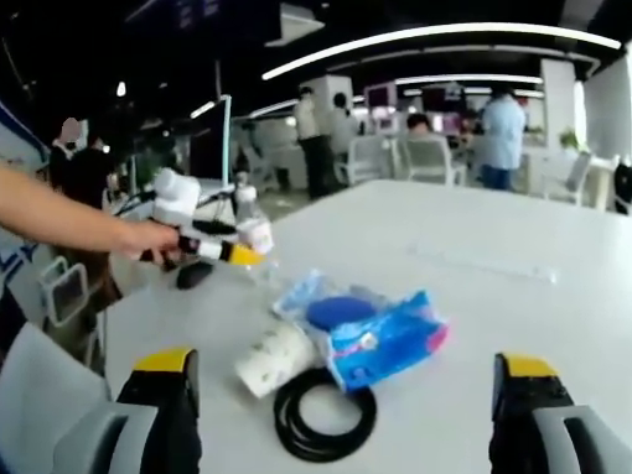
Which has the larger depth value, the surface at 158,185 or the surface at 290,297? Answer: The surface at 290,297.
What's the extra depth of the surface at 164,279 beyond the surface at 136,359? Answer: About 245 millimetres.
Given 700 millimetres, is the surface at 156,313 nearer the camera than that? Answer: Yes.
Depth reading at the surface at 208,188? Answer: About 676 millimetres.
